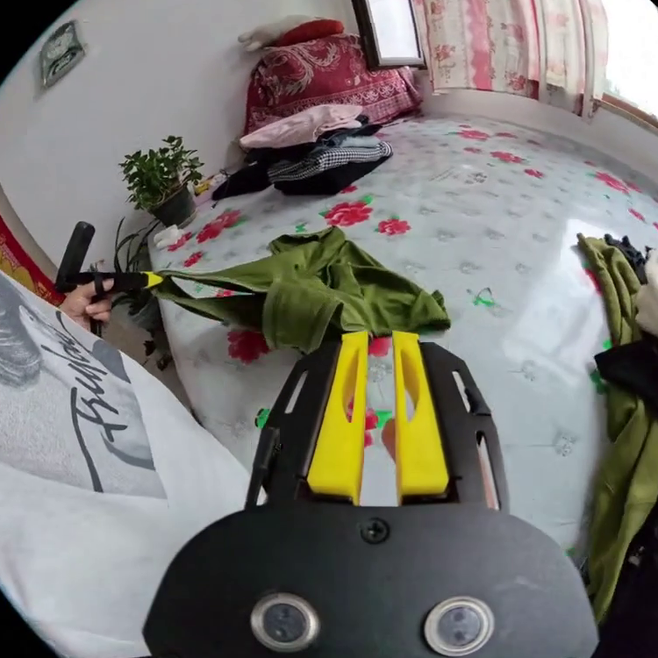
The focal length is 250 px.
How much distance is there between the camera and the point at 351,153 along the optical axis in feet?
2.35

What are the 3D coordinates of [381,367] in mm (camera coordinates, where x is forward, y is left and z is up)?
(368, -79, -58)

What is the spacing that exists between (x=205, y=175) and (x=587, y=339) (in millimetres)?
1968

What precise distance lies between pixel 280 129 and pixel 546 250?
2.715 ft

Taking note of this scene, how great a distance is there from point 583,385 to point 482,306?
0.22m

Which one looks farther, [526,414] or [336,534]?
[526,414]

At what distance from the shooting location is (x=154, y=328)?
59.07 inches

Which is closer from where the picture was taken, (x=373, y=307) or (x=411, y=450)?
(x=411, y=450)

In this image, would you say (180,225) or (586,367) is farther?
(180,225)

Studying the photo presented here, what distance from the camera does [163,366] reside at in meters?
1.76

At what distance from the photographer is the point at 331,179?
2.416 feet

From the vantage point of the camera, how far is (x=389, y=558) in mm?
35

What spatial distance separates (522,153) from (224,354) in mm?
1412

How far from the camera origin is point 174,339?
0.57m

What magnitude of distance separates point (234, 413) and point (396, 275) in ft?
1.24

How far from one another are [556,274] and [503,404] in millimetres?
329

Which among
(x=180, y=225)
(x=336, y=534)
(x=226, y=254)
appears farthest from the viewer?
(x=180, y=225)

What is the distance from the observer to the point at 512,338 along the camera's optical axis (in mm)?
326

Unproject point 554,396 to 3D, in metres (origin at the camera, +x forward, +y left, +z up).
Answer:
(0.254, -0.323, -0.096)

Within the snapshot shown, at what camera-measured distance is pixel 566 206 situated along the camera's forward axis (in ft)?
1.56

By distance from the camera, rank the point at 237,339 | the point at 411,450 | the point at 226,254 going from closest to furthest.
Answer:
the point at 411,450 < the point at 237,339 < the point at 226,254

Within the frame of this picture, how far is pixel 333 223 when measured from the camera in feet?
2.17

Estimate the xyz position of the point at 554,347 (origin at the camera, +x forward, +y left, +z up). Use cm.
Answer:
(29.0, -36.1, -2.7)
